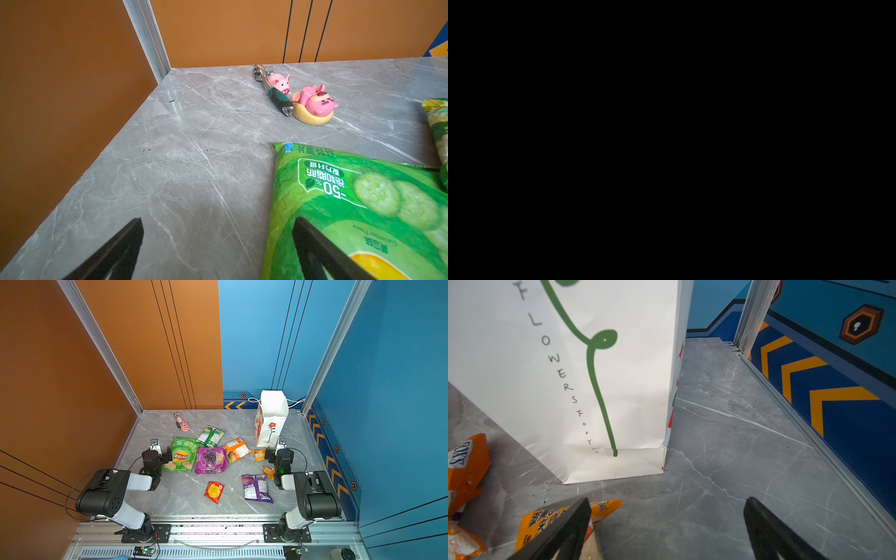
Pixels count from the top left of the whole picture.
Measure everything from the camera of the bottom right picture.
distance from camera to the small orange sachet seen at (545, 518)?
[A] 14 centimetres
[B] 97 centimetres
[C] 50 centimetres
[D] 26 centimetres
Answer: A
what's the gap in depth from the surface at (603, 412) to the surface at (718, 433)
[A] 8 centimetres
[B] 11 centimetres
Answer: B
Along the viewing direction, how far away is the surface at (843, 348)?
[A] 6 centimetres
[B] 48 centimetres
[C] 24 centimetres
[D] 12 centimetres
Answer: C
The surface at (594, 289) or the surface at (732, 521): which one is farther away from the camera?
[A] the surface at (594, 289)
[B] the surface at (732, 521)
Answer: B
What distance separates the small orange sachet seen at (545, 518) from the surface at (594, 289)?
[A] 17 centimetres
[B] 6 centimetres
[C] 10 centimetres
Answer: A
